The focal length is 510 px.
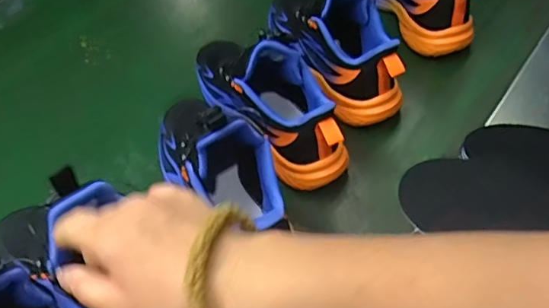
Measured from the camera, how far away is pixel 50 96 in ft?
2.407

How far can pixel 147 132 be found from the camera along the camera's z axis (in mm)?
657

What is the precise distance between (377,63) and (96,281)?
393 millimetres

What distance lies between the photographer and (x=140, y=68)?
2.482ft

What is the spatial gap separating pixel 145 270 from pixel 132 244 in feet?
0.046

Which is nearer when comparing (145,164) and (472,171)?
(472,171)

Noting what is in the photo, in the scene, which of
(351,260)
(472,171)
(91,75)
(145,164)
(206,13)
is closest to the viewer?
(351,260)

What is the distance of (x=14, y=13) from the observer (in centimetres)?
87.1

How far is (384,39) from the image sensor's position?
1.957 feet

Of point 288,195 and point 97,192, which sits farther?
point 288,195

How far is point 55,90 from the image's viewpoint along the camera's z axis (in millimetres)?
741

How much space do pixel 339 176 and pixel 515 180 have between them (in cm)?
20.8

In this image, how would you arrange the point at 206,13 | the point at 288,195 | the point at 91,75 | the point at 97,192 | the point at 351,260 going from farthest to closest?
the point at 206,13, the point at 91,75, the point at 288,195, the point at 97,192, the point at 351,260

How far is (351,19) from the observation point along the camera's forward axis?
2.084 feet

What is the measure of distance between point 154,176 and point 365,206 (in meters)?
0.248

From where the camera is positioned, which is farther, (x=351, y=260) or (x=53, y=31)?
(x=53, y=31)

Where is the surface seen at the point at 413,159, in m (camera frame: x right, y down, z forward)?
(0.158, 0.006, 0.586)

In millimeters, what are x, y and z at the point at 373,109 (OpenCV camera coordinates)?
(115, -51, 596)

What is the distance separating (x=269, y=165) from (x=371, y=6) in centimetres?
24.8

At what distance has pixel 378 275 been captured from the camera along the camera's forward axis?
0.709ft

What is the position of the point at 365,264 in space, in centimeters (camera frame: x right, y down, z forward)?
(3.9, 4.8, 22.1)

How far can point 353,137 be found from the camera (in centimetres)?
64.7

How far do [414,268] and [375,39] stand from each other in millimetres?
449
